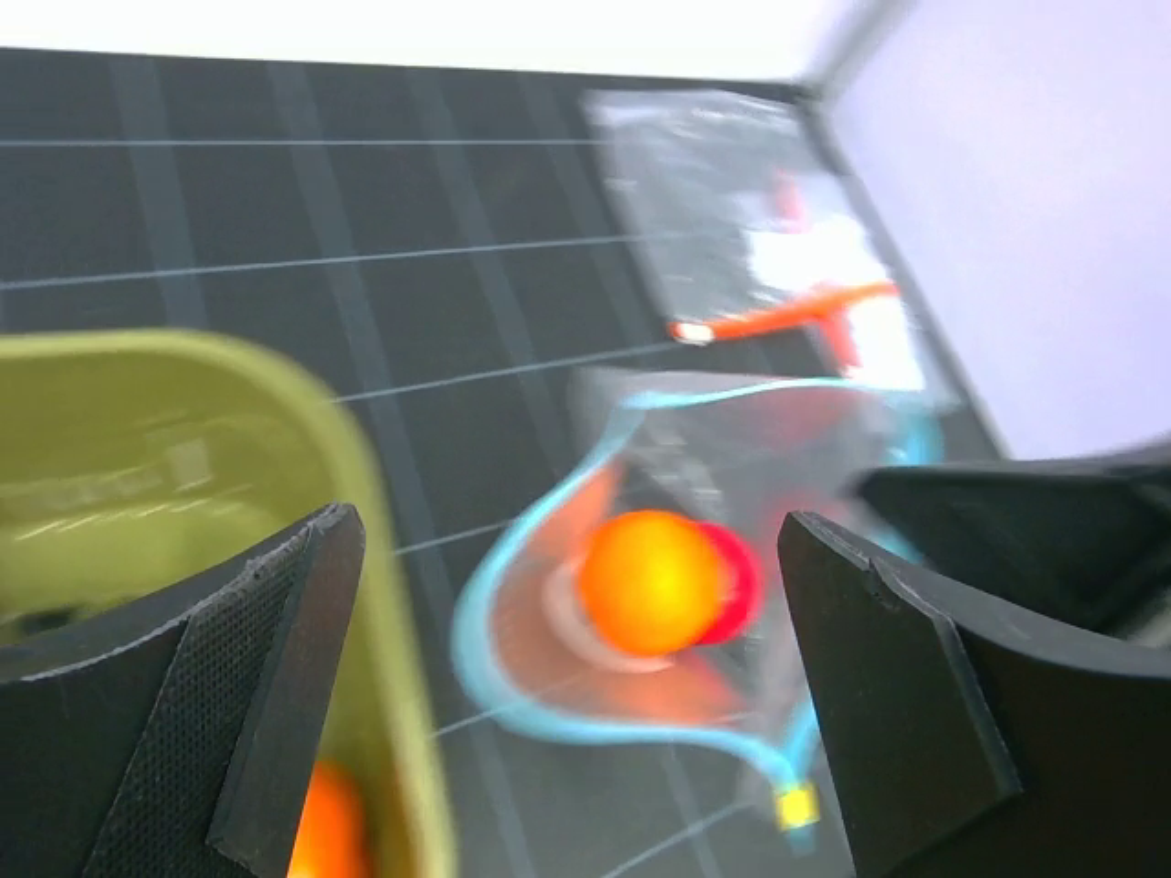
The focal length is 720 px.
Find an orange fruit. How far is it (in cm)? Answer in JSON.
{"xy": [652, 567], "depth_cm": 35.5}
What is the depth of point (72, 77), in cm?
48.9
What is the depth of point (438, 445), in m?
0.476
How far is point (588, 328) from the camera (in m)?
0.561
